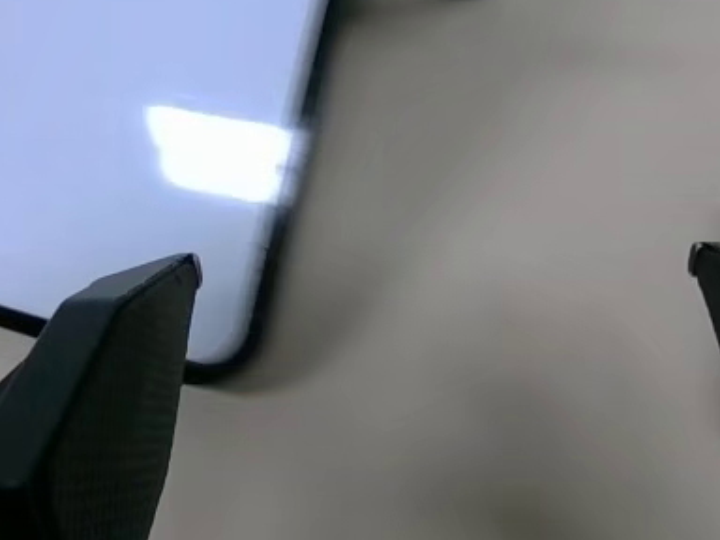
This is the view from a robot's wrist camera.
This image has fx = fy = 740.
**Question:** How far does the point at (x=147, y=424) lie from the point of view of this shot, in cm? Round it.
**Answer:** 8 centimetres

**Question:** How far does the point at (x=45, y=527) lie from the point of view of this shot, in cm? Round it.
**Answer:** 6 centimetres

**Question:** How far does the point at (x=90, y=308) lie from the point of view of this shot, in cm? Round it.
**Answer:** 8 centimetres

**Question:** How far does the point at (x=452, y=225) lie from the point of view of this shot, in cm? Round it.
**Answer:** 18 centimetres

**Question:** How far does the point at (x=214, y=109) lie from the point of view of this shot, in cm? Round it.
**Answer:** 16 centimetres

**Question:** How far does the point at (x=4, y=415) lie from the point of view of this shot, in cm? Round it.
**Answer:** 7 centimetres

